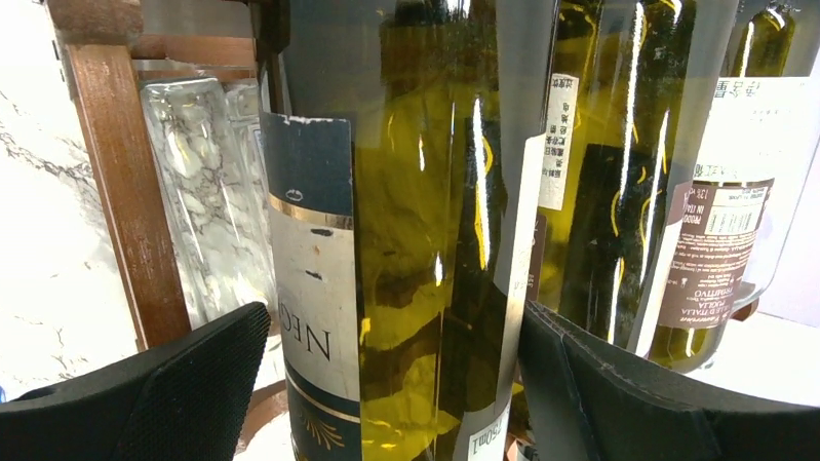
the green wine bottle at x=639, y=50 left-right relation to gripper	Right
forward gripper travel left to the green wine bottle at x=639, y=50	5 centimetres
